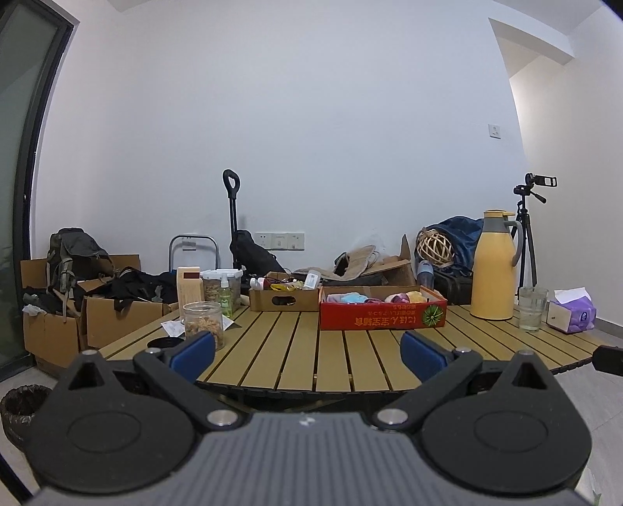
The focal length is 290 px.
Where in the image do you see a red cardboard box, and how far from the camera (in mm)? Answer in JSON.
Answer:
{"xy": [384, 317], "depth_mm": 686}

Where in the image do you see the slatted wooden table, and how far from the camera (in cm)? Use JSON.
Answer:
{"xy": [296, 350], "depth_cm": 57.1}

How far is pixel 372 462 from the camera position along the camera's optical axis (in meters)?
0.045

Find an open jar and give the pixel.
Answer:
(203, 323)

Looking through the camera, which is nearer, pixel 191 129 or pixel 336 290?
pixel 336 290

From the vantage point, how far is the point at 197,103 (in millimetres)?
1418

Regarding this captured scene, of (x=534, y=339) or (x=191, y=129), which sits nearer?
(x=534, y=339)

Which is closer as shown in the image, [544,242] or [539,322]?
[539,322]

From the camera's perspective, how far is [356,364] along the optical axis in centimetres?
50.1

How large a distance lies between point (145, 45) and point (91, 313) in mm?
1796

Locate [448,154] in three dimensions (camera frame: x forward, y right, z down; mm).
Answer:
(1405, 776, -595)

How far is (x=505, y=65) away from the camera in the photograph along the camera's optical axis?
132.2cm

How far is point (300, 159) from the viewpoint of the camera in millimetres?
1442

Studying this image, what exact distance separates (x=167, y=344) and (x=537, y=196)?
156.3cm

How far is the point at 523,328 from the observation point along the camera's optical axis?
585 millimetres

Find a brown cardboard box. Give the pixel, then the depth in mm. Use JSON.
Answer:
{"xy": [284, 298], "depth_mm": 880}

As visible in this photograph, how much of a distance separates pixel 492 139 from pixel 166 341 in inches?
73.60

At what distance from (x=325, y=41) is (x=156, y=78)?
108.1 centimetres

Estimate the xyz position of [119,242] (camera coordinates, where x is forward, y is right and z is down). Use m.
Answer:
(1.503, -1.156, -0.117)

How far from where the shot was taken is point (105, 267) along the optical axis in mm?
1381

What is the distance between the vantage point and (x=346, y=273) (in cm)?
109.8
